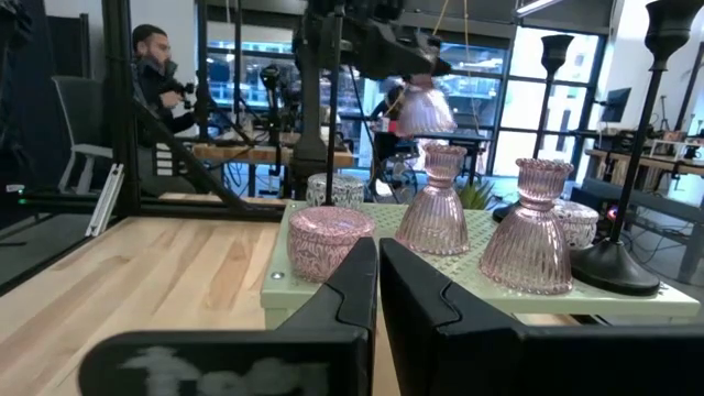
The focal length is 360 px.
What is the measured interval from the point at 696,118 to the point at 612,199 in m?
0.97

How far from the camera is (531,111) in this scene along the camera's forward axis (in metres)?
4.16

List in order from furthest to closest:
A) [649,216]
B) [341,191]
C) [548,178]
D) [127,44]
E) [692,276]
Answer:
[649,216]
[692,276]
[127,44]
[341,191]
[548,178]

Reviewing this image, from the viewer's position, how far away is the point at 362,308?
0.07 m

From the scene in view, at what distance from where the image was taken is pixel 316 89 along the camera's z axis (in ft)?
2.42

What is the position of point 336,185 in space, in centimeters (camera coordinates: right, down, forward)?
(-1.4, -1.2, 37.0)

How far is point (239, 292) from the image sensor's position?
1.581ft

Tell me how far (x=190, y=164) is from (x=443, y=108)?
0.52m

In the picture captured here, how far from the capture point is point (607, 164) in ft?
10.28

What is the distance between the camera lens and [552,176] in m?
0.26

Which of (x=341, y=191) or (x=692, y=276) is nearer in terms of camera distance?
(x=341, y=191)

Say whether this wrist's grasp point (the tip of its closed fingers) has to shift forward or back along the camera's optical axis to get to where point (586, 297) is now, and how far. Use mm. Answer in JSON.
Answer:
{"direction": "forward", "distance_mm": 148}

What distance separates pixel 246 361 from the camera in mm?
34

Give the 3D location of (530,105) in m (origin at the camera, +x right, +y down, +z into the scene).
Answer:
(2.106, -1.072, 4.146)

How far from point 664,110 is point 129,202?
4.16 meters

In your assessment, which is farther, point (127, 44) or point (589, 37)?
point (589, 37)

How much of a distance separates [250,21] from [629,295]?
4094 millimetres

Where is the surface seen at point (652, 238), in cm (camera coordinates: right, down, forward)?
(248.1, 33.6, 290.1)

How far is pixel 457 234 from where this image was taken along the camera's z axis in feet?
1.06

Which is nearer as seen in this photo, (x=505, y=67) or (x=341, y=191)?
(x=341, y=191)

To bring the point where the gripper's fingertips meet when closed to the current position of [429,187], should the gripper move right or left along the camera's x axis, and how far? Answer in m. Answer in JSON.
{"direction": "right", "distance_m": 0.062}

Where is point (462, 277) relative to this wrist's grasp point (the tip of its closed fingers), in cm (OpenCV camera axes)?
(7.5, 4.2, 16.1)

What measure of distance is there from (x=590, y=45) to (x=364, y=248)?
15.746ft

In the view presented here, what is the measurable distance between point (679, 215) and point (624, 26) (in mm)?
2099

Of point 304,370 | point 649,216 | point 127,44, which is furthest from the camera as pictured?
point 649,216

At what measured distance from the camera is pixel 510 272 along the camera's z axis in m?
0.27

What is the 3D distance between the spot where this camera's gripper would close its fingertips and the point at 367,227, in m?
0.14
